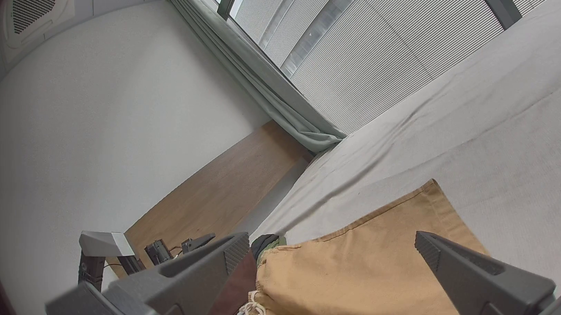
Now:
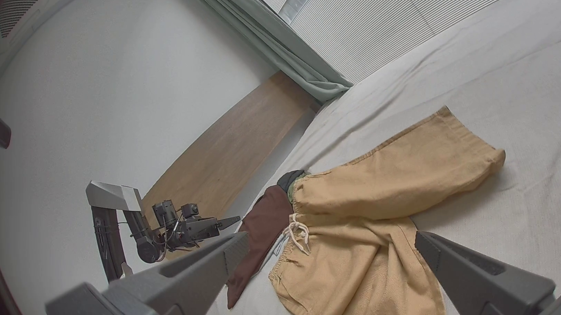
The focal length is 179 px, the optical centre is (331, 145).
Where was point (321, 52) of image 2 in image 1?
[314, 102]
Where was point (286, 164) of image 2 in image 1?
[267, 222]
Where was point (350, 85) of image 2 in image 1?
[343, 136]
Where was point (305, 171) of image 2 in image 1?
[279, 236]
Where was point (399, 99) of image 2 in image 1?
[385, 160]
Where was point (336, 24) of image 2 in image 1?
[328, 75]
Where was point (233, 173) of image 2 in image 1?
[213, 225]
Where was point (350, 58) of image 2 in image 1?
[343, 108]
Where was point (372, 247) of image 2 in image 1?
out of view
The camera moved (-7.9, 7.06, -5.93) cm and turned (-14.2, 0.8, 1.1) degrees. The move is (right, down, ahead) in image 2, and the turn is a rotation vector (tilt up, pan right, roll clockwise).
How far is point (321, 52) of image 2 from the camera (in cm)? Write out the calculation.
In image 1: (314, 102)
Lens distortion: too large to triangulate
Depth by eye ≈ 124.9 cm
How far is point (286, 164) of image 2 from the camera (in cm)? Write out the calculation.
In image 1: (267, 222)
Lens distortion: too large to triangulate
Depth by eye ≈ 97.3 cm
